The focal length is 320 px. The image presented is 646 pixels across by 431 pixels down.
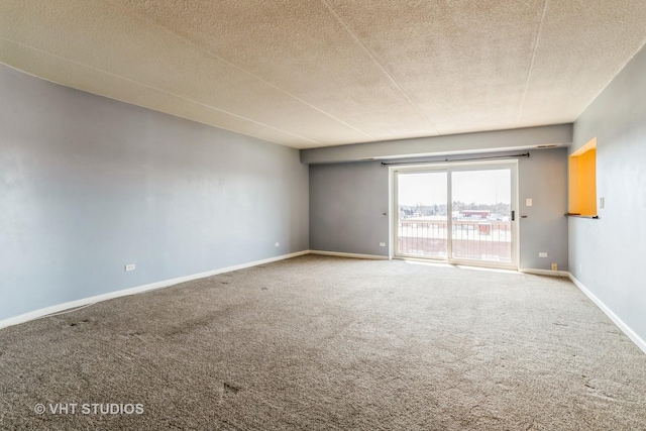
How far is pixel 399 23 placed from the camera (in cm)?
229

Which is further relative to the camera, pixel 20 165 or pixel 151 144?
pixel 151 144

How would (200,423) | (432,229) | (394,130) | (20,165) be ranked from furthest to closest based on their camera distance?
(432,229)
(394,130)
(20,165)
(200,423)

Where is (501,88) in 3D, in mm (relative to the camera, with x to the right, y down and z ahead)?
(1986, -1418, 3543)

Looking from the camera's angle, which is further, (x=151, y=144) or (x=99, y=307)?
(x=151, y=144)

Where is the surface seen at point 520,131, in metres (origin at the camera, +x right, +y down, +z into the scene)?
(3.33, -1.41, 5.36)

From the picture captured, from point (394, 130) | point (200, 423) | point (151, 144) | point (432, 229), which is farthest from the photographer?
point (432, 229)

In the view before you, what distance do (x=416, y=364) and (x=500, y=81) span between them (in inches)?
116

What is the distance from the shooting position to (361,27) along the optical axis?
235 centimetres

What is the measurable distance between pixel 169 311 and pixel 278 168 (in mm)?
3991

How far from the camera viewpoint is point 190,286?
463cm

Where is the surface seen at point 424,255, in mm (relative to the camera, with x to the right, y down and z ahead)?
(2206, 878, 6910)

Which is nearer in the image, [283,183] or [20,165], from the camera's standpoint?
[20,165]

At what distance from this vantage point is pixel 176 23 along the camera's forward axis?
2.31 meters

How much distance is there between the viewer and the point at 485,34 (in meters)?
2.43

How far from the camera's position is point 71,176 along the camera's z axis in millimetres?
3611

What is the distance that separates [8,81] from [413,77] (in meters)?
4.01

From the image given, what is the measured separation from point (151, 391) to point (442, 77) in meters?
3.63

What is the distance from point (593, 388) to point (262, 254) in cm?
533

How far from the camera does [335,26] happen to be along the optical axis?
2.34 metres

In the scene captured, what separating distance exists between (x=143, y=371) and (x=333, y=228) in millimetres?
5648

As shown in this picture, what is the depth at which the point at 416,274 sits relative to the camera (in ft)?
18.1

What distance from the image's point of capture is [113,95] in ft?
12.7
